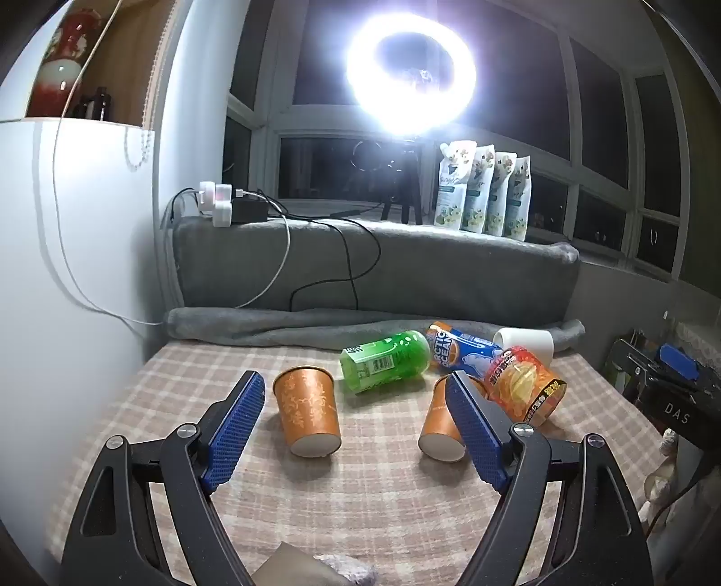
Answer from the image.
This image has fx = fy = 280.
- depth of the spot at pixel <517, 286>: 47.5 centimetres
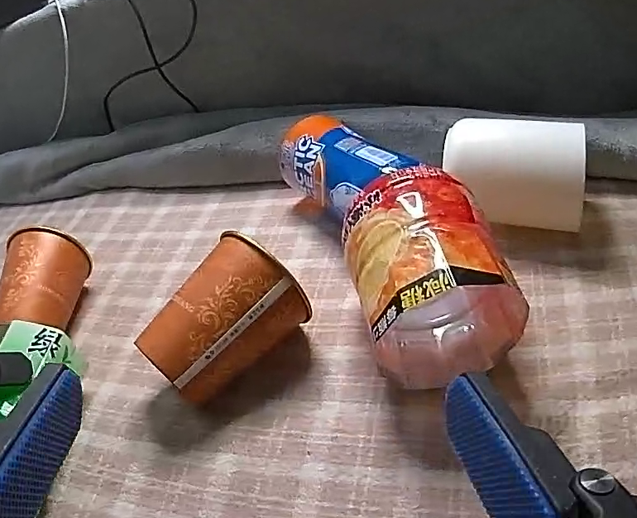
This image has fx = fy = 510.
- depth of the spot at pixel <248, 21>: 39.8 centimetres
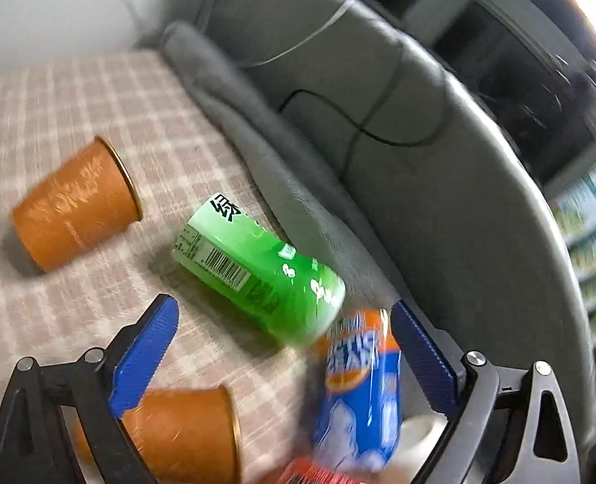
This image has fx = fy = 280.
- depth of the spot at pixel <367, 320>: 19.2 centimetres
